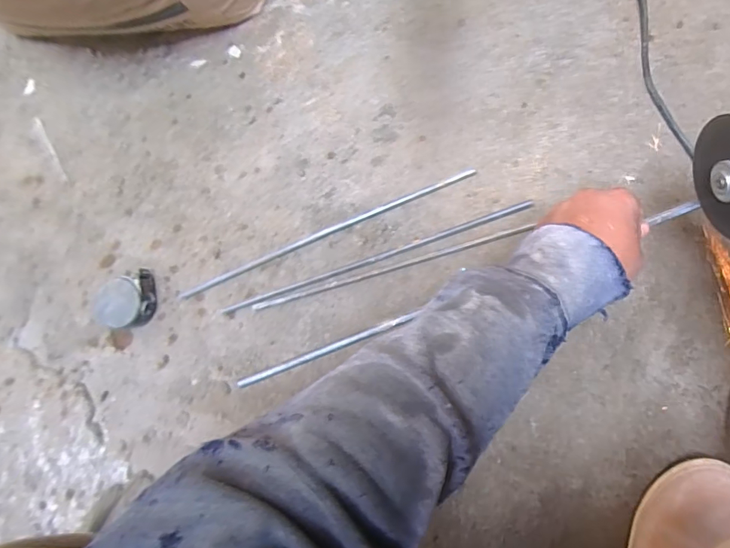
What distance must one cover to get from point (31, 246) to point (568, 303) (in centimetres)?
68.1

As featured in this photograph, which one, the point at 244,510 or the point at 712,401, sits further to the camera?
the point at 712,401

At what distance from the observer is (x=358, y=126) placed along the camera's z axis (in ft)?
1.738

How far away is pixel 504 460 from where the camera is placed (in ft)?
1.534

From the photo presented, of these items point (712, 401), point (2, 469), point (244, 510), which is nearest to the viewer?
point (244, 510)

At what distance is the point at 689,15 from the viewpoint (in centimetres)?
44.0

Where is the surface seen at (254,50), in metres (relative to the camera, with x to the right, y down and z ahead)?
(-0.136, -0.281, 0.565)

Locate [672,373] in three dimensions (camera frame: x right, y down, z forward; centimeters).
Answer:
(33.1, 10.7, 43.5)

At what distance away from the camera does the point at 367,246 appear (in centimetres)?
52.4

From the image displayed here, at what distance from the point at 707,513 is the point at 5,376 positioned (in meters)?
0.826

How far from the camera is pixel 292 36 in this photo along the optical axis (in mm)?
553

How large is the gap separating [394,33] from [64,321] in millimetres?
567

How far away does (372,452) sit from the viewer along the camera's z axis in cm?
20.9

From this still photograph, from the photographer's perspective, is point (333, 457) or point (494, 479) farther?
point (494, 479)

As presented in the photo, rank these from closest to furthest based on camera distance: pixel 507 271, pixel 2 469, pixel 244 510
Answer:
1. pixel 244 510
2. pixel 507 271
3. pixel 2 469

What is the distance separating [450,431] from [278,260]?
375 millimetres

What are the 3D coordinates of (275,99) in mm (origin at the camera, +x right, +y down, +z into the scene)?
(-109, -217, 556)

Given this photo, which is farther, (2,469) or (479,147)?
(2,469)

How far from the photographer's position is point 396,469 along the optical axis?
0.211 metres

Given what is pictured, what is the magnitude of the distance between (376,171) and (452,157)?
92 mm

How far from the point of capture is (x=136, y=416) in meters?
0.598

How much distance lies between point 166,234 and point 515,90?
0.472m

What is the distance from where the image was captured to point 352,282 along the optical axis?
20.75 inches
